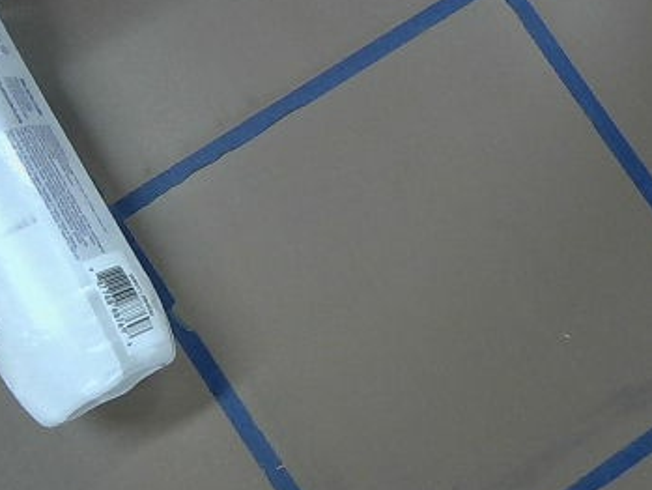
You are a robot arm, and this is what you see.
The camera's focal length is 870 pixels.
**Pixel column 75, row 273 — depth?**
36.6 centimeters

**Pixel column 283, row 154: less than 23 centimeters from camera?**
no

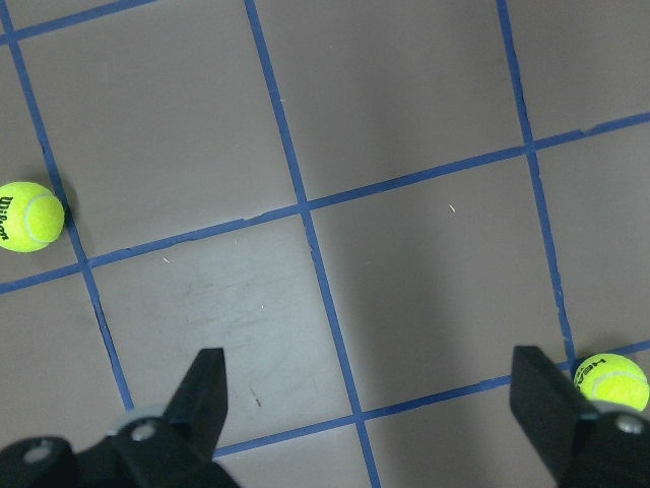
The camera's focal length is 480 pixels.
**Pixel column 419, row 333 — depth?**
51.0 centimeters

**Pixel column 531, row 327: less than 90 centimeters from camera?**
yes

